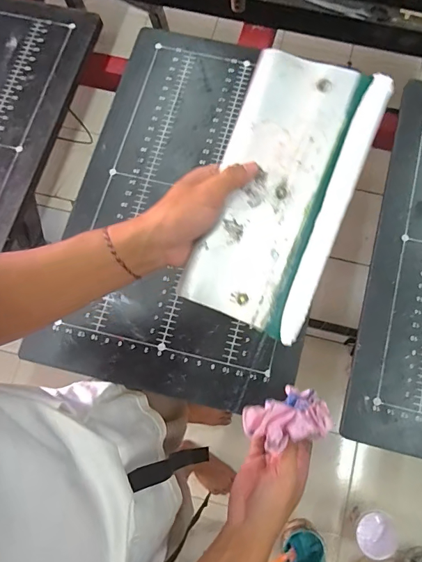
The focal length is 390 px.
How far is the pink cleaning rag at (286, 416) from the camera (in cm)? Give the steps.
Edge pixels: (245, 434), (325, 403)
Physical size ≈ 9.8 cm
Size in the image = √((325 - 245)² + (434 - 403)²) = 86 px
Distance = focal length · physical size / size in the image = 390 · 9.8 / 86 = 44.4 cm
